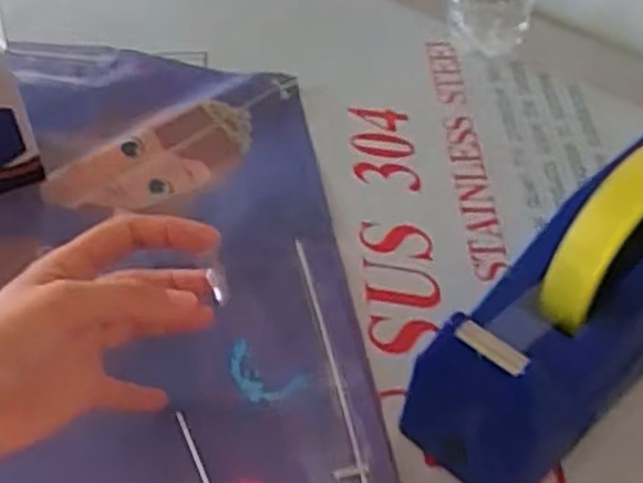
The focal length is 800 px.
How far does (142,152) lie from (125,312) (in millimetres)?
263

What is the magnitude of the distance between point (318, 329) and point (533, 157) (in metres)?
0.218

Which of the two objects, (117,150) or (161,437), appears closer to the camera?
(161,437)

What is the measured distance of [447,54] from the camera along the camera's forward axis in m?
0.656

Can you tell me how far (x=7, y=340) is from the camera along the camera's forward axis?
0.990 ft

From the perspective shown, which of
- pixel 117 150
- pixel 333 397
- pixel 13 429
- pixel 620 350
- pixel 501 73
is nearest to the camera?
pixel 13 429

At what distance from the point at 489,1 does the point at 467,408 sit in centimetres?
39.9

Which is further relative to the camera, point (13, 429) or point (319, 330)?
point (319, 330)

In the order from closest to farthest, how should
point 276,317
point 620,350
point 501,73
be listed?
point 620,350 → point 276,317 → point 501,73

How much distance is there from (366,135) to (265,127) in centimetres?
7.5

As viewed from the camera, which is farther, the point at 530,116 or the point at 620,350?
the point at 530,116

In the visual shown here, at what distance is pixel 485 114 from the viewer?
0.612 m

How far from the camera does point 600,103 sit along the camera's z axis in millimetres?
612

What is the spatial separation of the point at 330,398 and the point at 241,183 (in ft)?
0.601

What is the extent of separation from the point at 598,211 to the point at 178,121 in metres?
0.327

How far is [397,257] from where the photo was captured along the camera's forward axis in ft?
1.684

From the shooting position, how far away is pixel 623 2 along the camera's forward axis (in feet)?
2.194

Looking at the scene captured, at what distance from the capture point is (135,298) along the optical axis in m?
0.327

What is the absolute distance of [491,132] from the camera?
59.6 cm

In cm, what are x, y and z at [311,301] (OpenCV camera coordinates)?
(-0.6, 3.6, 47.2)

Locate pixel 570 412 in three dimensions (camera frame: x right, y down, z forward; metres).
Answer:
(0.111, 0.077, 0.362)

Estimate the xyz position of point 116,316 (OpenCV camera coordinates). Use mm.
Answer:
(-86, 31, 327)

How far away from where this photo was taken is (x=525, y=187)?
0.552 meters
